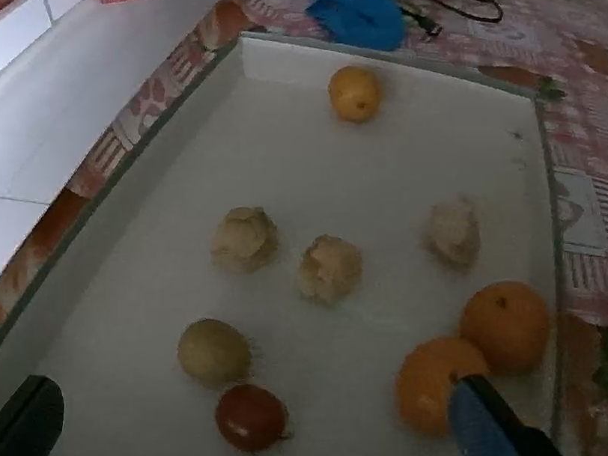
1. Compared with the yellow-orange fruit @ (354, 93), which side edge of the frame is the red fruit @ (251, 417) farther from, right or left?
right
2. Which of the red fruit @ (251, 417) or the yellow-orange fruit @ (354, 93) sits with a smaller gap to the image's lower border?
the red fruit
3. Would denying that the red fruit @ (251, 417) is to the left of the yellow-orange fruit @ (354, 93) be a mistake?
yes
